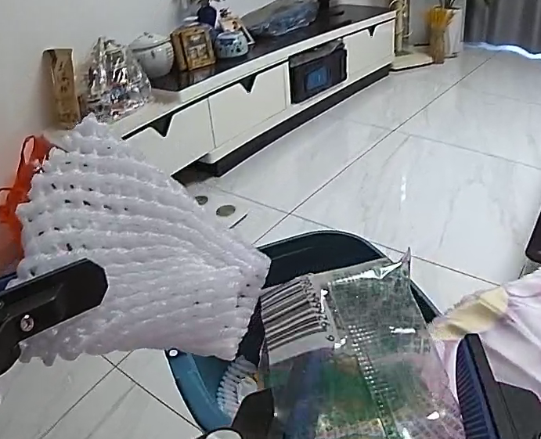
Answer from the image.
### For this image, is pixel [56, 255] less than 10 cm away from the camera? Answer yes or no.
No.

